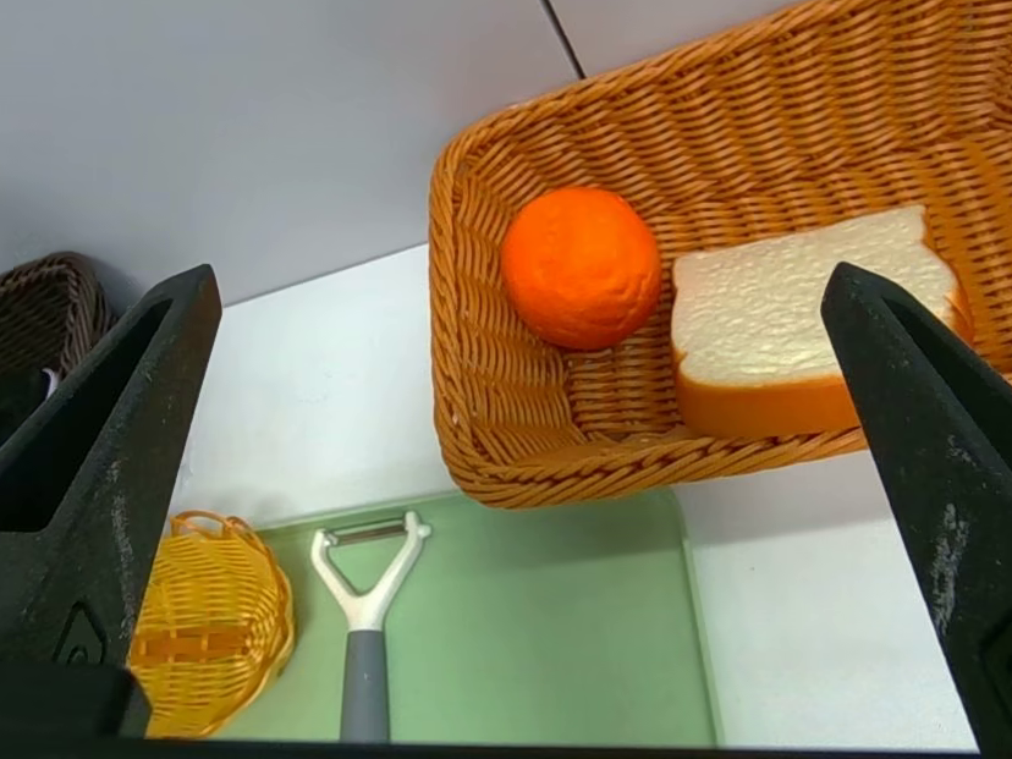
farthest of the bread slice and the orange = orange
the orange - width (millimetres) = 72
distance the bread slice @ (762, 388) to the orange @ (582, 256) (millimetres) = 108
